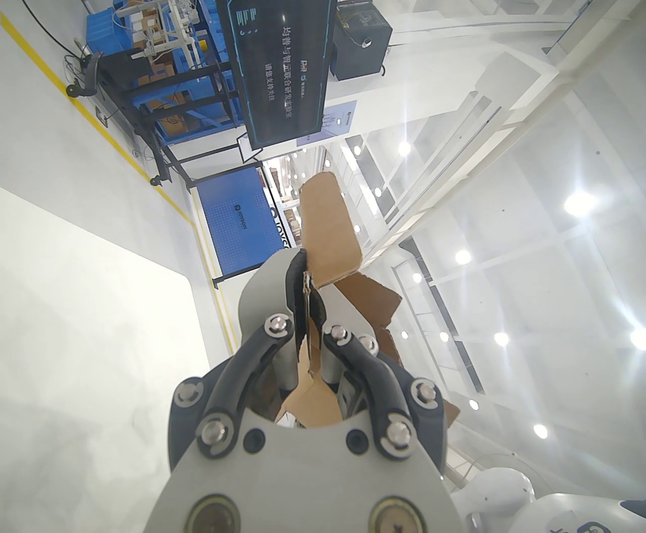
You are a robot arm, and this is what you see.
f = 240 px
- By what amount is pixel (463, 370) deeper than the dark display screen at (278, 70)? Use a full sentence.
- The range offset of pixel (463, 370) beyond the dark display screen at (278, 70) is 3.35m.
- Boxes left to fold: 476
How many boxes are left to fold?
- There are 476 boxes left to fold.
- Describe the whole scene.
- A grey and black robot gripper holds a piece of cardboard in a bright, white indoor space. The view is tilted, with ceiling lights on the right and a dark screen, a blue panel and a cart with blue bins on the upper left. A yellow line runs along the floor.
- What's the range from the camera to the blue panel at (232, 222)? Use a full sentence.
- Measured from the camera, the blue panel at (232, 222) is 3.27m away.
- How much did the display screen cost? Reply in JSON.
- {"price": null, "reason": "can't tell from the photo"}
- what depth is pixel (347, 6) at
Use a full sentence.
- The distance from the camera to pixel (347, 6) is 2.58m.
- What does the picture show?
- It shows a robot gripper grasping brown cardboard in a brightly lit indoor hall, seen at a tilted angle.
